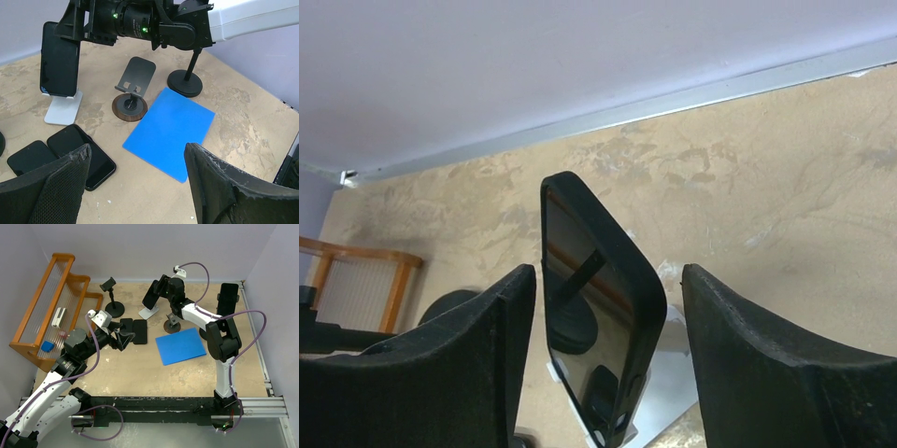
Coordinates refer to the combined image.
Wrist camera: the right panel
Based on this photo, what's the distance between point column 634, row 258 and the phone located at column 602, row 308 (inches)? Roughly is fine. 1 in
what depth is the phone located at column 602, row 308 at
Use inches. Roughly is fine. 6 in
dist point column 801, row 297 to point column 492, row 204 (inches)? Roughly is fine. 12 in
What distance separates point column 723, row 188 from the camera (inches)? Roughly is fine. 12 in
